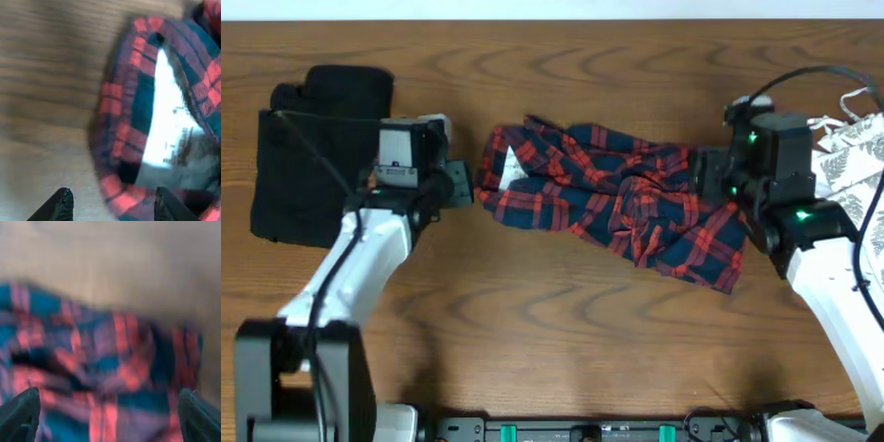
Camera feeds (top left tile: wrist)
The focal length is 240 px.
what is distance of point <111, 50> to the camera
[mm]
197mm
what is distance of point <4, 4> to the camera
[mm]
179mm
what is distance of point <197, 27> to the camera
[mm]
184mm
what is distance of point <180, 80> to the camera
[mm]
197mm
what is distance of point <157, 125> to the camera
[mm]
186mm
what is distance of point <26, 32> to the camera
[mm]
180mm
